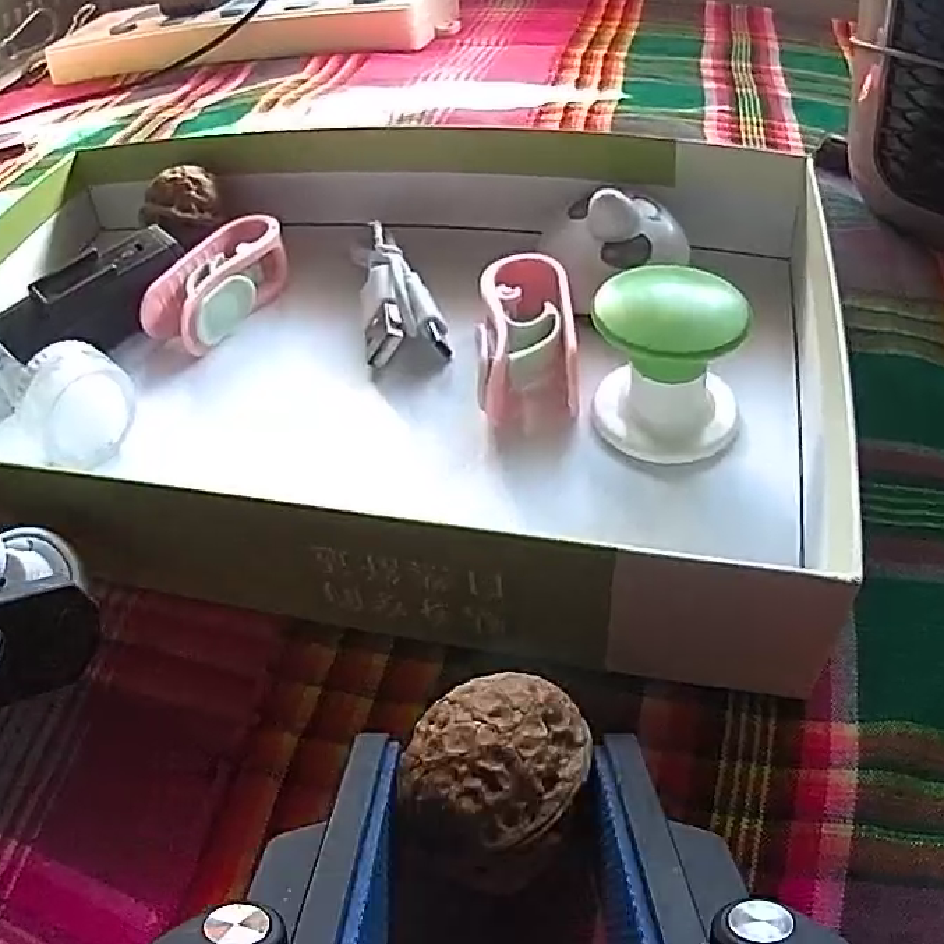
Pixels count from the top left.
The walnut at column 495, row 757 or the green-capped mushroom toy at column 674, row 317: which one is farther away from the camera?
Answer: The green-capped mushroom toy is the more distant one.
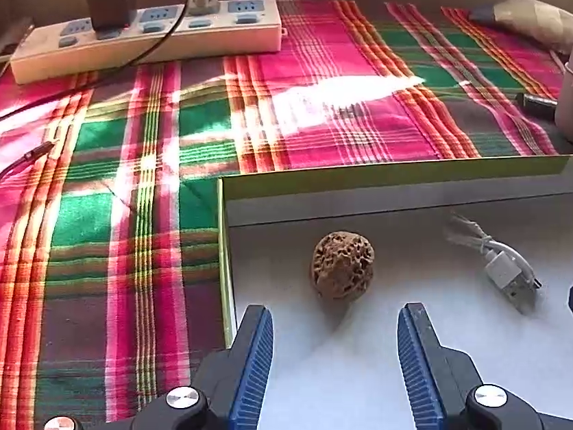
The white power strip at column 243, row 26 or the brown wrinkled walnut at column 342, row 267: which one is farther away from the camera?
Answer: The white power strip is the more distant one.
